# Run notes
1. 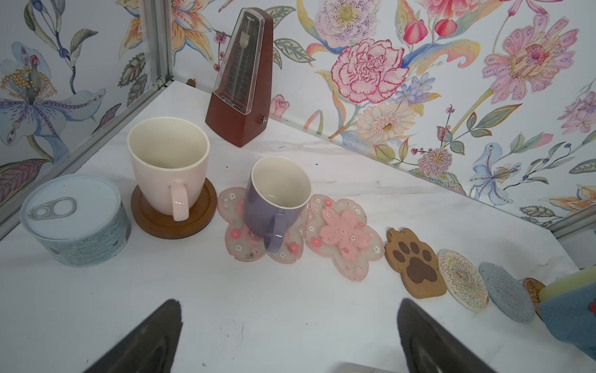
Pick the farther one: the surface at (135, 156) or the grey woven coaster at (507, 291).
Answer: the grey woven coaster at (507, 291)
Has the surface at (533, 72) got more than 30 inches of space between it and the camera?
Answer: no
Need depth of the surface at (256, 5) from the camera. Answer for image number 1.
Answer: about 17.1 inches
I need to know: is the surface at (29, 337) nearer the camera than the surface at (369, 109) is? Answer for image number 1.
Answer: yes
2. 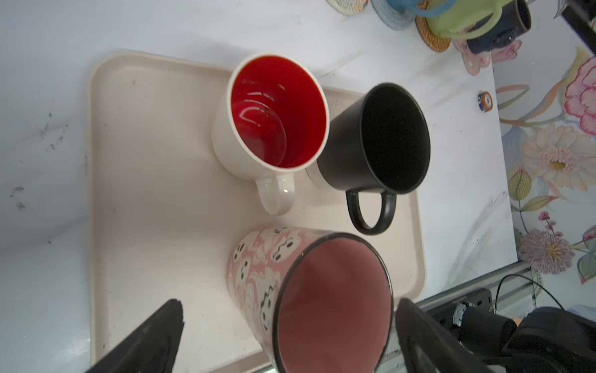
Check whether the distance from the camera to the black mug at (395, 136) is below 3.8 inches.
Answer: no
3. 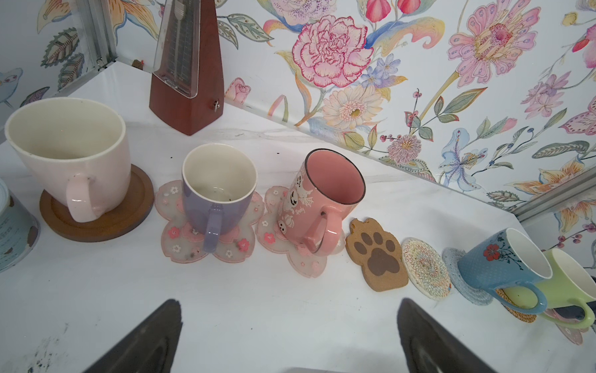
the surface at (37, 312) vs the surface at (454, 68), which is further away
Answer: the surface at (454, 68)
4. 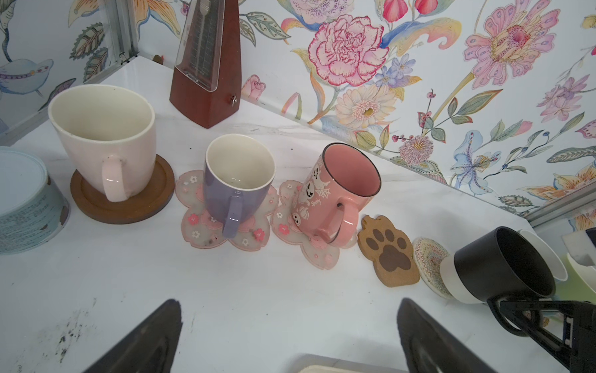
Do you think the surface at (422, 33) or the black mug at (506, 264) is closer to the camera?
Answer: the black mug at (506, 264)
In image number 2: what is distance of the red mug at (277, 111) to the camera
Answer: about 9.2 inches
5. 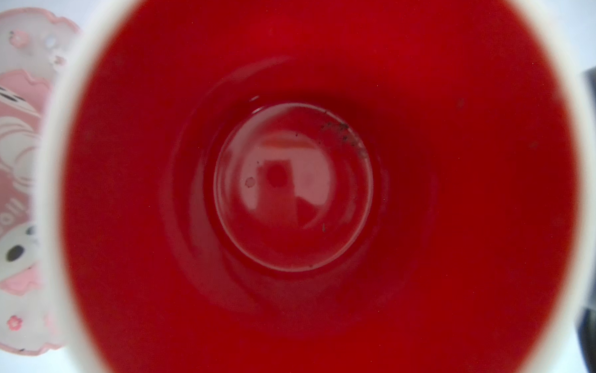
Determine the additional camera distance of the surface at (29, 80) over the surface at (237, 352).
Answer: about 1.6 inches
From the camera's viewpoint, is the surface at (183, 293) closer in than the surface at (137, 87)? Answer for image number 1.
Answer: yes
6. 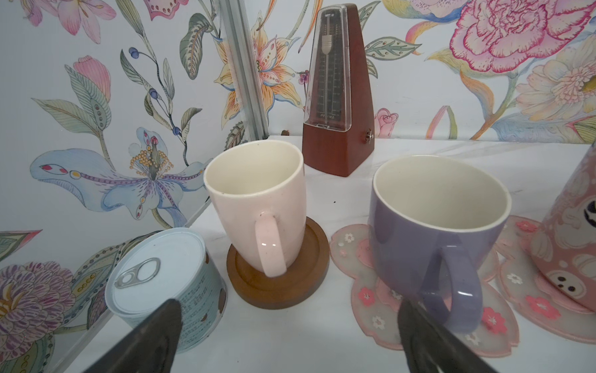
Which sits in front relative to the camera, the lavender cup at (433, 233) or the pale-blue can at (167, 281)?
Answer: the lavender cup
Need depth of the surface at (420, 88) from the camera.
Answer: about 16.2 inches
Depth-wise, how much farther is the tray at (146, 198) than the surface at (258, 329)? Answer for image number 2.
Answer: about 2.2 inches
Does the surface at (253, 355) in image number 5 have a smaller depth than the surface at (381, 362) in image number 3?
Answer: yes
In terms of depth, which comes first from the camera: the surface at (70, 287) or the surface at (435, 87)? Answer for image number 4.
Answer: the surface at (70, 287)
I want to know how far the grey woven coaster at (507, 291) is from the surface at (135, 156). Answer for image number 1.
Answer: about 25.9 inches
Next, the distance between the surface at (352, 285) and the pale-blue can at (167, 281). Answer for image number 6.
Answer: about 6.2 inches
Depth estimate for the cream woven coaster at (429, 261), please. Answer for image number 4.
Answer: about 16.6 inches
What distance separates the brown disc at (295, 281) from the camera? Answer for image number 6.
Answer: about 8.3 inches
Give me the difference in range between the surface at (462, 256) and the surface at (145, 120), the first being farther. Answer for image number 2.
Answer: about 8.7 inches
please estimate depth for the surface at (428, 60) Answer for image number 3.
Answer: about 18.5 inches
